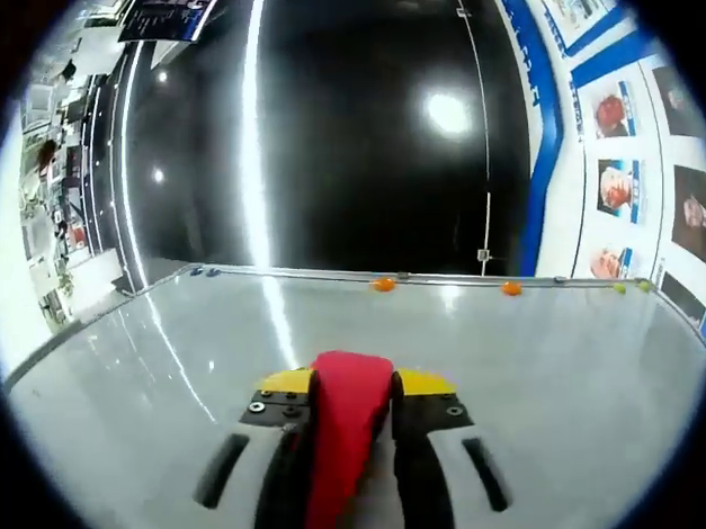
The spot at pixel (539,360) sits 12 cm from the camera.
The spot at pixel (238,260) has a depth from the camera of 231 cm.
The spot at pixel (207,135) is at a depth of 188 cm.
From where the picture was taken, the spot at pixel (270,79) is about 144 cm away.
